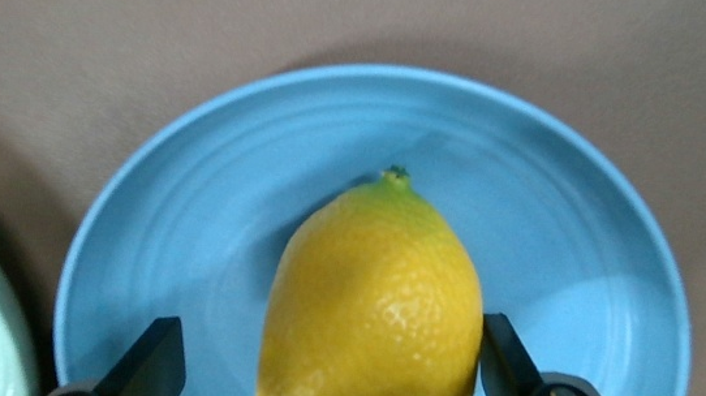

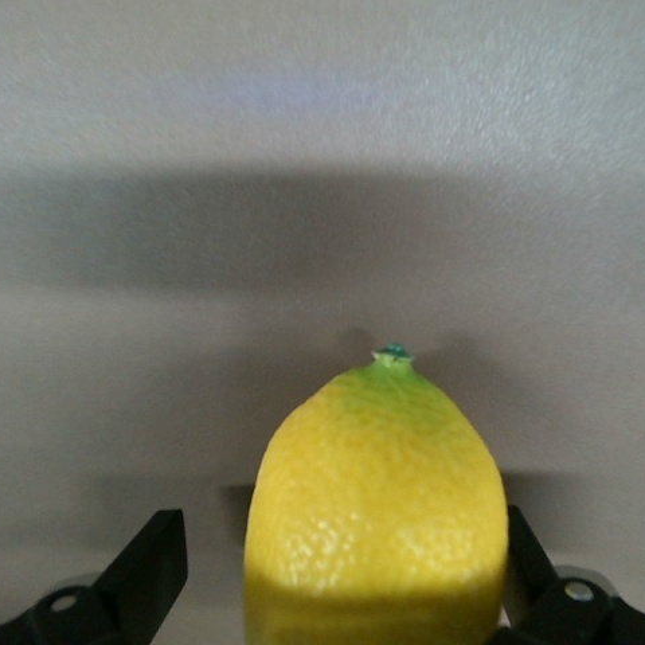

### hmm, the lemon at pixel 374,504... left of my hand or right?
right

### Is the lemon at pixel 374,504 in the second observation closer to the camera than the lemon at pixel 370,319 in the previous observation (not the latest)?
yes

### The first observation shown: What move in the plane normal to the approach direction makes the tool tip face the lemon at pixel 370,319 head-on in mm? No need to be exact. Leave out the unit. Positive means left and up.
[-11, +22]

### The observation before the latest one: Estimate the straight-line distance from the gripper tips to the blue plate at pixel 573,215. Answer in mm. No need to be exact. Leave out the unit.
84

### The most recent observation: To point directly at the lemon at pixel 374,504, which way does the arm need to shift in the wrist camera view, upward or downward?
up

